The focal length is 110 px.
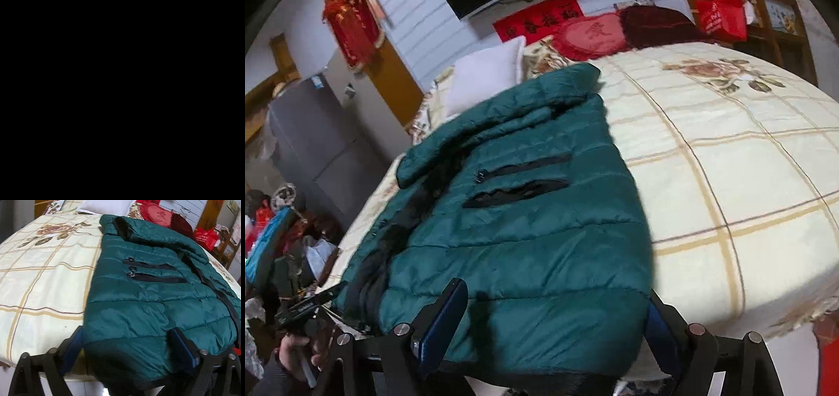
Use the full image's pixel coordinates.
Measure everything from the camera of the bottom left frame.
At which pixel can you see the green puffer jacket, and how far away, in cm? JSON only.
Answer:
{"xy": [148, 293], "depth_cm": 13.9}

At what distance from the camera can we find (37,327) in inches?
4.26

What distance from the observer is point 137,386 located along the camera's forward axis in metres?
0.069

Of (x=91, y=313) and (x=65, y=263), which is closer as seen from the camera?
(x=91, y=313)

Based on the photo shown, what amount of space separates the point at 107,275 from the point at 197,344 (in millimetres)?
142

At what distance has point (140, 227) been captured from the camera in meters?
0.255

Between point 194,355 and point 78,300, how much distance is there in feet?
0.483

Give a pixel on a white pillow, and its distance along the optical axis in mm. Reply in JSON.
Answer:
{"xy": [108, 203], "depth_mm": 642}

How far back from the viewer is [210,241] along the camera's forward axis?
0.977m

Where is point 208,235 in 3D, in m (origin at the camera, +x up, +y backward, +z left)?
(0.842, -0.982, -1.143)

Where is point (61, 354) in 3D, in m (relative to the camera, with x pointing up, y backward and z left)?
(-0.041, -0.066, 0.043)

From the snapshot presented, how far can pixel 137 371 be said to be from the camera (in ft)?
0.254

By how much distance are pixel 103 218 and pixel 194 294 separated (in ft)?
1.250

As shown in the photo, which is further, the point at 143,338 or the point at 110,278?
the point at 110,278

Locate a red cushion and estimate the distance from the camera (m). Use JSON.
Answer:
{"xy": [157, 214], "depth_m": 0.955}

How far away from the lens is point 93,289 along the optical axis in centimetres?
13.7

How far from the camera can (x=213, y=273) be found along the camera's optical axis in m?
0.300

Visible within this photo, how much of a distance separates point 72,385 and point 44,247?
1.035 feet

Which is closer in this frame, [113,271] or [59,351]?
[59,351]

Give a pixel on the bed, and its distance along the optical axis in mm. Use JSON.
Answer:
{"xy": [38, 281], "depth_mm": 156}

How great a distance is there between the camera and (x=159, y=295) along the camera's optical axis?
0.453ft
